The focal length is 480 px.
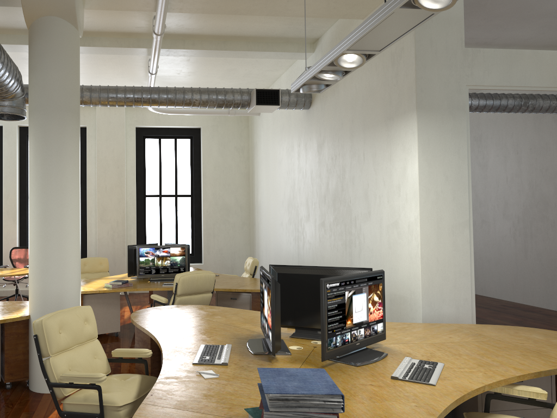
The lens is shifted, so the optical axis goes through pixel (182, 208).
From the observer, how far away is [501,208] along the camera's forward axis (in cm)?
990

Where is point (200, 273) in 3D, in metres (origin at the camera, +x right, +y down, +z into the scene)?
(0.24, 0.83, 6.19)

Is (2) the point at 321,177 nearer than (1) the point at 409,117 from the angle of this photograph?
No

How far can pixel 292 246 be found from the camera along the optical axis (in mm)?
8640

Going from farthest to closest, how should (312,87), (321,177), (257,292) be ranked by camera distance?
(321,177), (257,292), (312,87)

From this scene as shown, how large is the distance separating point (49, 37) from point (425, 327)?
14.4ft

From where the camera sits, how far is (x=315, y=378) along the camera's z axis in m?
2.10

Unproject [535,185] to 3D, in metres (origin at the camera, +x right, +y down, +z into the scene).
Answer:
(6.64, -0.43, 9.06)

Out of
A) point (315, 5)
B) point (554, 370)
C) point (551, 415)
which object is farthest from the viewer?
point (315, 5)

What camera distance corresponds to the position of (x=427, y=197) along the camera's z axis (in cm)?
487

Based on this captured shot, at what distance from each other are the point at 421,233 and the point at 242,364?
9.18 feet

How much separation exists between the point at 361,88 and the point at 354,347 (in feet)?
12.8

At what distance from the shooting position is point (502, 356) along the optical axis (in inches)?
126

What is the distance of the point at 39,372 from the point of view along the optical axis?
4.72m

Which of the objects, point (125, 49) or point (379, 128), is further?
point (125, 49)

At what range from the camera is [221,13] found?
18.9ft

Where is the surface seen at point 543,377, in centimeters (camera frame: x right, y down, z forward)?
(247, 115, 329)

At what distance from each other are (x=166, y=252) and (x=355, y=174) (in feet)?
9.92

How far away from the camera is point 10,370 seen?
4797 mm

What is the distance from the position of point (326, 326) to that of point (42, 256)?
9.46ft

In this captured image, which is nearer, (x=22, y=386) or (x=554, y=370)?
(x=554, y=370)

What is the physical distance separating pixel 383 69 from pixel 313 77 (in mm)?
1762

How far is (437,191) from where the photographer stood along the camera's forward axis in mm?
4881
